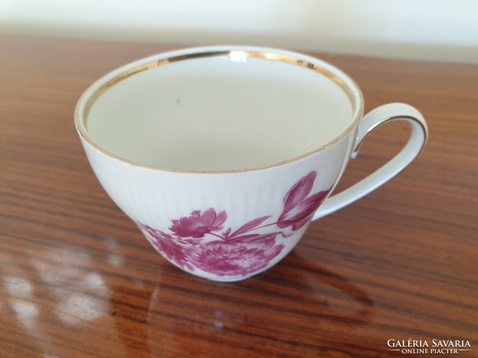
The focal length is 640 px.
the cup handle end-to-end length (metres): 0.05
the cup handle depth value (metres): 0.21
